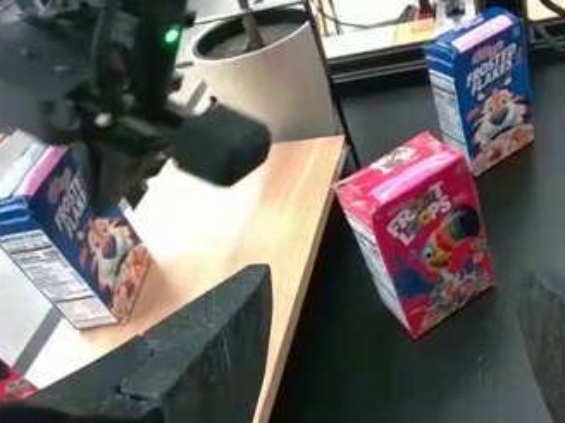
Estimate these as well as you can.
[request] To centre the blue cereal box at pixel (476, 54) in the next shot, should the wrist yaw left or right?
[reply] right
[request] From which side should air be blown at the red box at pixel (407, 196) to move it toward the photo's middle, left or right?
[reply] right
